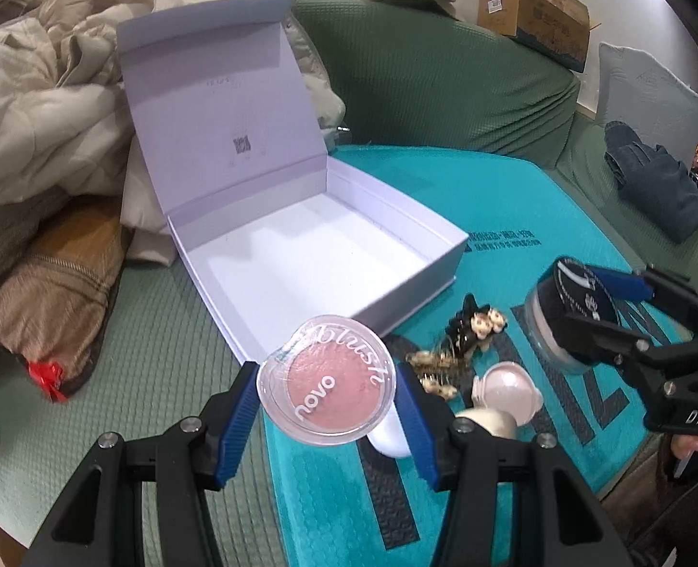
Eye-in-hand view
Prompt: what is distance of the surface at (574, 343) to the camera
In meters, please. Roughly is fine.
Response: approx. 0.11 m

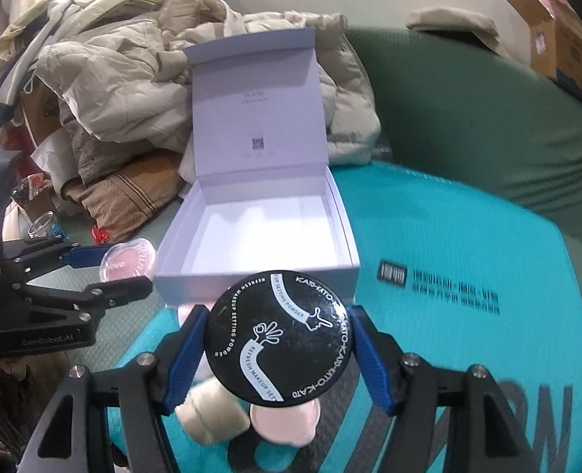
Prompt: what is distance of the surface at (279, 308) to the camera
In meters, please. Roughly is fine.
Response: approx. 0.11 m

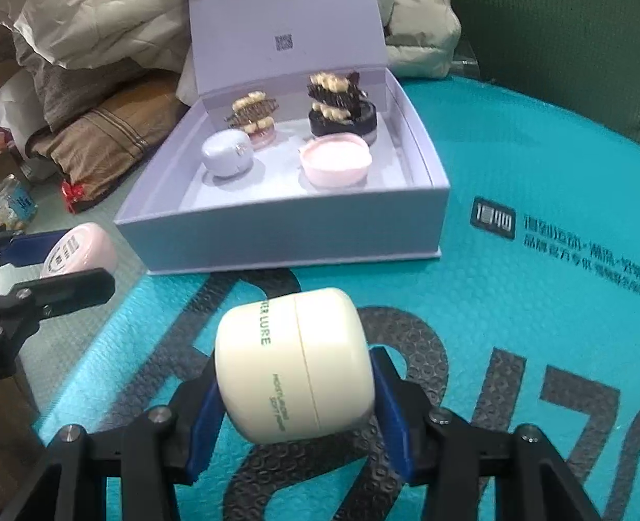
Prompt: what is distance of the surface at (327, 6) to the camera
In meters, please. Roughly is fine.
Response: approx. 0.27 m

